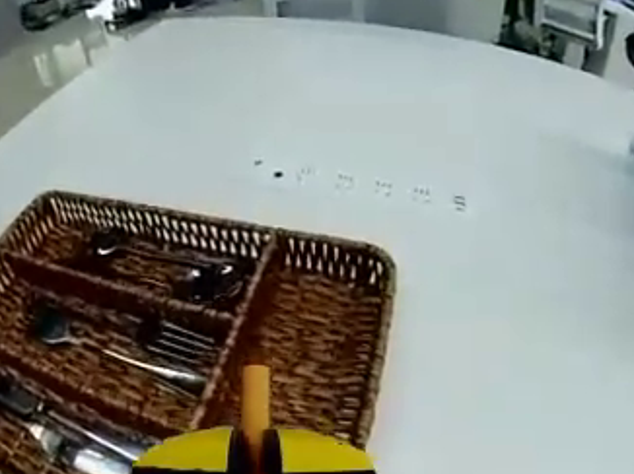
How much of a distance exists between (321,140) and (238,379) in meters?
0.320

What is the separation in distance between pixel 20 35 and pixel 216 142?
5.018m

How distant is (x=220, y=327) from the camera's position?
0.919 feet

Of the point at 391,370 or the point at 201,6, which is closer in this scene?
the point at 391,370

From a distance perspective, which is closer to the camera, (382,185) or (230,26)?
(382,185)

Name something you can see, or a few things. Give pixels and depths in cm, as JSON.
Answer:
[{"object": "table", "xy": [518, 298], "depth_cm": 36.1}]

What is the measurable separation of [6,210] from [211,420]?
1.290ft

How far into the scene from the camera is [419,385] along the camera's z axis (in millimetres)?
295

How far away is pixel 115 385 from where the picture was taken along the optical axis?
0.881 feet

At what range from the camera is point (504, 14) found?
2358 millimetres

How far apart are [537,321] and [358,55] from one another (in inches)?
22.13

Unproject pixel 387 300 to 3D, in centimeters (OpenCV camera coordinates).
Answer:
(5.0, 4.4, 28.2)

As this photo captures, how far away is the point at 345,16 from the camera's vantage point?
0.967 m

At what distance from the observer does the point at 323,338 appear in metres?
0.308

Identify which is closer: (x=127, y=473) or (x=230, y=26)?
(x=127, y=473)

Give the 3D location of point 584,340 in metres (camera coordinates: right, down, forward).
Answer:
(0.260, 0.095, 0.323)

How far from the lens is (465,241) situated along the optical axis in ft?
1.338

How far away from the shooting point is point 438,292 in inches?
14.25
